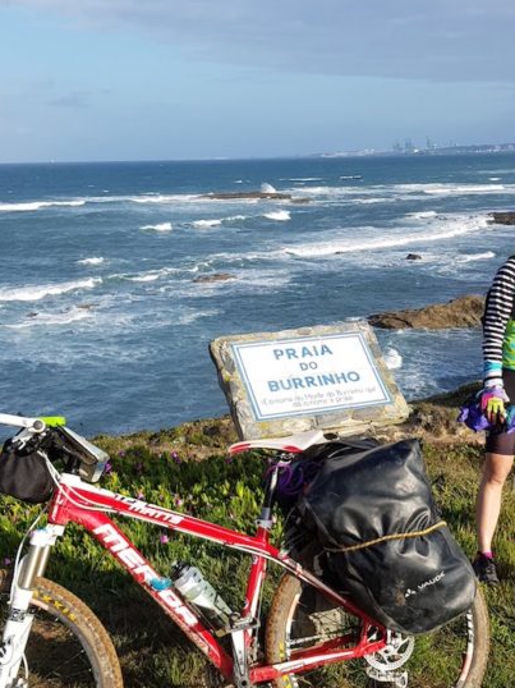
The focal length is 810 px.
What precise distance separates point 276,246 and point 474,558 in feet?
196

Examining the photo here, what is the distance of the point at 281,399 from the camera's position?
5474 millimetres

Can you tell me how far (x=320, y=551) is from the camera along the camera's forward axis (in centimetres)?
356

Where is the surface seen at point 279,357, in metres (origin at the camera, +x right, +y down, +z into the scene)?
(0.16, 0.09, 5.62)

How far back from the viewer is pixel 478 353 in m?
28.1

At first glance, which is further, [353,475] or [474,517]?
[474,517]

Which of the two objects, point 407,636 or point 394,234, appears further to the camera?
point 394,234

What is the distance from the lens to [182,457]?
888cm

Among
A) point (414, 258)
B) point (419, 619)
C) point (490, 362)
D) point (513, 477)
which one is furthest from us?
point (414, 258)

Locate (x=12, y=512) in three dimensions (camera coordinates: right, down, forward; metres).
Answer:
(-2.22, 1.53, 7.49)

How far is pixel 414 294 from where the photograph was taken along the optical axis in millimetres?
41433

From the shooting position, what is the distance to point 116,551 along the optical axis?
3.60m

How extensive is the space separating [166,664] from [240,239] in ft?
214

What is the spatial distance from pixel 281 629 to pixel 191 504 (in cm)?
326

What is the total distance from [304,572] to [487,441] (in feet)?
6.78

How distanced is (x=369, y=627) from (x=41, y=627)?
1.51m

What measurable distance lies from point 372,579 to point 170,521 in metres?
0.92

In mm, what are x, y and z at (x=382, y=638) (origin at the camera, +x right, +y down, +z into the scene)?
(604, 1415, 3851)

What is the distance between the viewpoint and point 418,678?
424cm

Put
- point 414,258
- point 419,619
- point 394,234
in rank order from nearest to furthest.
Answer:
1. point 419,619
2. point 414,258
3. point 394,234

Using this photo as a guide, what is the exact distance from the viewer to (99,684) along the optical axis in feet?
11.3

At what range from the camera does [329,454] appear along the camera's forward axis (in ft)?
12.0

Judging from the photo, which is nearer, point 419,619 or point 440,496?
point 419,619
